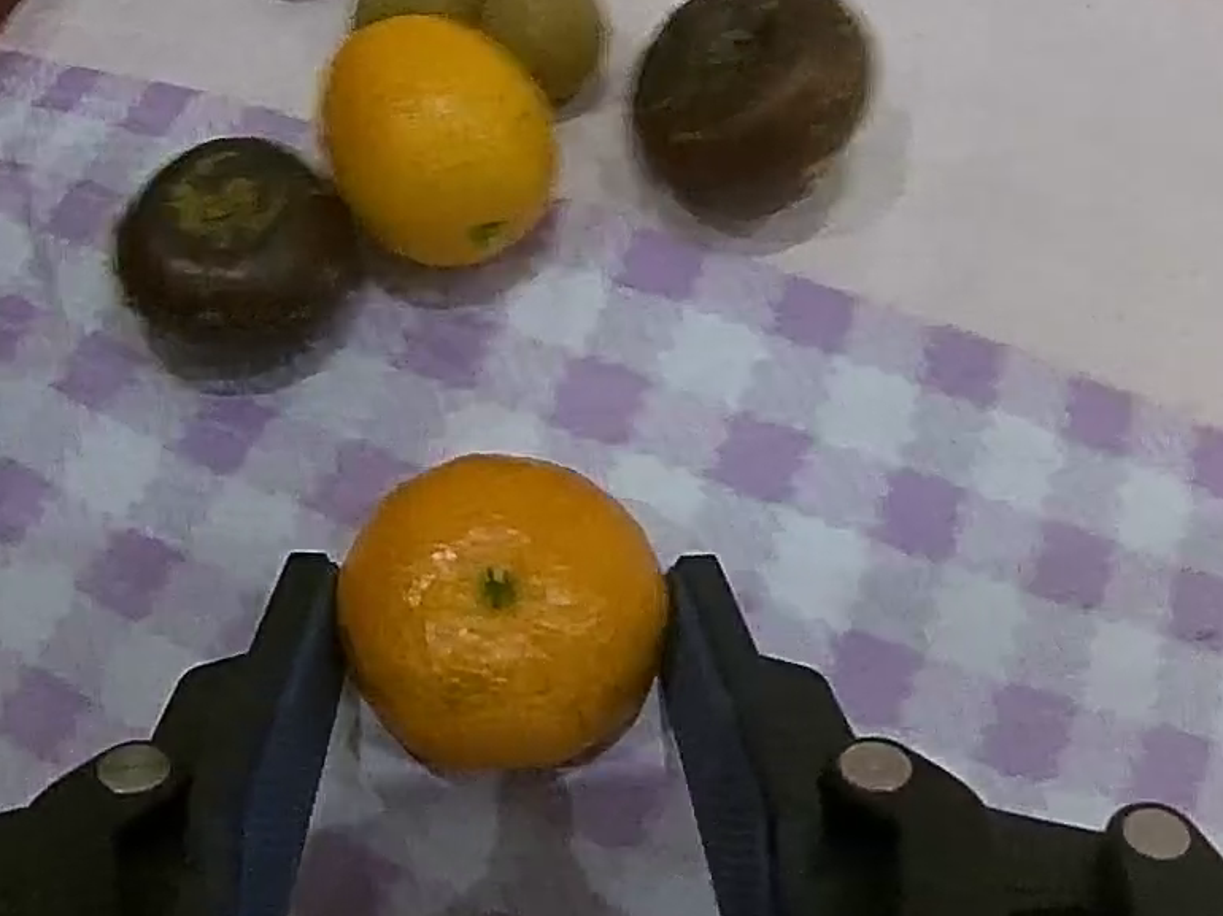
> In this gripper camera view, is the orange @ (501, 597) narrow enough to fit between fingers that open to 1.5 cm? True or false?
False
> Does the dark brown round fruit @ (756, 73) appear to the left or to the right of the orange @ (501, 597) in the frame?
Right
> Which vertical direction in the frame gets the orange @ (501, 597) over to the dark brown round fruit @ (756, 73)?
Up
